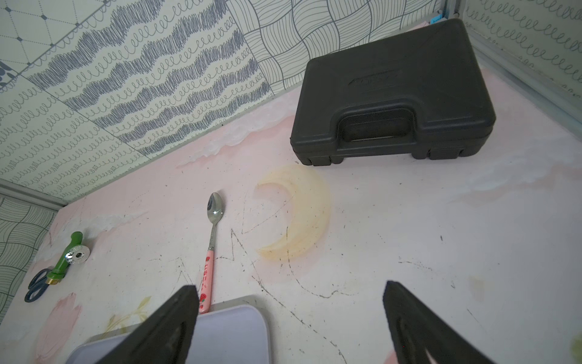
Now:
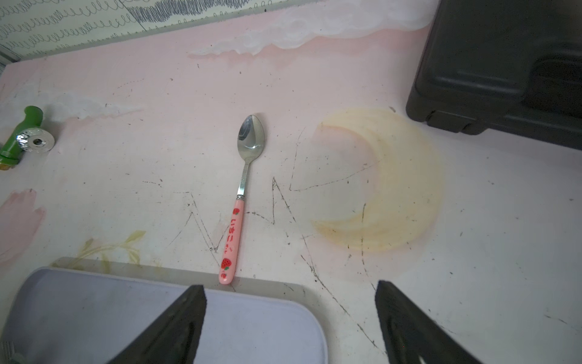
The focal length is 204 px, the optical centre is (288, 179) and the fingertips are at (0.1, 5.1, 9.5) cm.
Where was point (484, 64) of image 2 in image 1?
[314, 129]
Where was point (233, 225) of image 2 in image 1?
[206, 269]
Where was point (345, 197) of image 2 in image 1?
[275, 226]
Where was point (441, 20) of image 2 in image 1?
[295, 111]
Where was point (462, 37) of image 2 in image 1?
[304, 118]
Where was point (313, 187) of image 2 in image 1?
[256, 226]
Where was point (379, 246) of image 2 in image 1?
[298, 251]
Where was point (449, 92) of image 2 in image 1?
[305, 147]
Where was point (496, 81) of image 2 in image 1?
[320, 135]
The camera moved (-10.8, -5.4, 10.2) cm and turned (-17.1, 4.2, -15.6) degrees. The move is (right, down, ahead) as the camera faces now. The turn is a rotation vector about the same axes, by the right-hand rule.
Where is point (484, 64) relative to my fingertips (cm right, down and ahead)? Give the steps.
In image 1: (314, 129)
Lens distortion: small
Without the rotation = (314, 129) rotated by (17.1, -4.2, 15.6) degrees = (324, 67)
Parallax in x = 324 - 484 = -160 px
Pixels from centre = 324 - 288 = 36 px
Depth = (focal length * move right - pixels from centre * move ahead) / parallax = (204 * (-10.8) - 36 * 10.2) / (-160) = (-2203.2 - 367.2) / (-160) = -2570.4 / (-160) = 16.1 cm
Right of the camera: about 15.6 cm
Down from the camera: about -8.4 cm
Offset = (right, down, depth) - fingertips = (15.6, -8.4, 16.1) - (0.1, 5.1, 9.5) = (15.5, -13.5, 6.6) cm
Between the fingers? no
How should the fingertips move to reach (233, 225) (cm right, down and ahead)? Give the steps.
In image 1: (206, 269)
Lens distortion: small
Without the rotation = (206, 269) rotated by (17.1, -4.2, 15.6) degrees = (182, 180)
Parallax in x = 182 - 233 = -51 px
Pixels from centre = 182 - 288 = -106 px
Depth = (focal length * move right - pixels from centre * move ahead) / parallax = (204 * (-10.8) - (-106) * 10.2) / (-51) = (-2203.2 - (-1081.2)) / (-51) = -1122 / (-51) = 22.0 cm
Right of the camera: about -5.9 cm
Down from the camera: about 4.7 cm
Offset = (right, down, depth) - fingertips = (-5.9, 4.7, 22.0) - (0.1, 5.1, 9.5) = (-6.0, -0.4, 12.5) cm
Between the fingers? no
